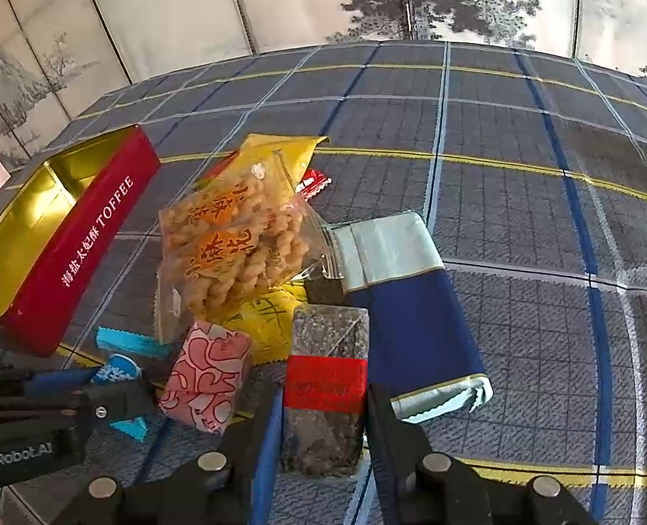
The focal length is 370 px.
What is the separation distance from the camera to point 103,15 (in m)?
0.89

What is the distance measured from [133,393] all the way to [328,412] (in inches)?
3.93

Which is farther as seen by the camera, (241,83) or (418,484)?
(241,83)

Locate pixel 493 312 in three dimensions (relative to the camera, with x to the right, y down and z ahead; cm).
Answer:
(8.7, 2.4, 17.2)

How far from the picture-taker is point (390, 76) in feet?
1.29

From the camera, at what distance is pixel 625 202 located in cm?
20.5

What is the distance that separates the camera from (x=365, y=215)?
234 mm

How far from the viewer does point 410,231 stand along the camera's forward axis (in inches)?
7.69

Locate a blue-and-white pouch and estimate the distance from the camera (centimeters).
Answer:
(413, 323), 15.9 centimeters

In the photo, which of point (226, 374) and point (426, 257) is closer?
point (226, 374)

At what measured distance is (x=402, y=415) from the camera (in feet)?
0.45

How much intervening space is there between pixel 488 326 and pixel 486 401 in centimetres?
4.1

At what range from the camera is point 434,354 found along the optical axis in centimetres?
14.7

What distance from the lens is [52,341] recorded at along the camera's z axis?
0.21 meters

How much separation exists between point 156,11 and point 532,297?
4.247ft

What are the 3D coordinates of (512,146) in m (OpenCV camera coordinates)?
(0.154, -0.098, 0.264)

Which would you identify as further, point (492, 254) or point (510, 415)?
point (492, 254)

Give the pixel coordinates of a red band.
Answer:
[326,389]

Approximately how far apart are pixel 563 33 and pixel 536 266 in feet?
3.30
